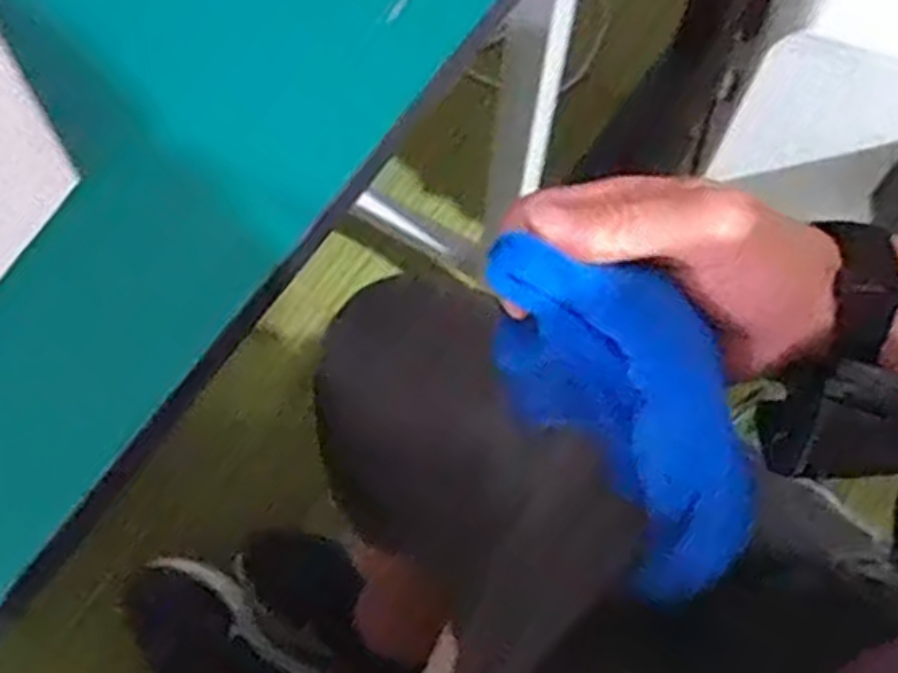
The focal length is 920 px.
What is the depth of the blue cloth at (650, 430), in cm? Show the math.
Edge pixels: (510, 231), (730, 568)
Real size ≈ 15.5 cm
Size in the image = √((730 - 510)² + (568 - 231)²) = 402 px
Distance from the camera = focal length × real size / size in the image = 920 × 15.5 / 402 = 35.5 cm
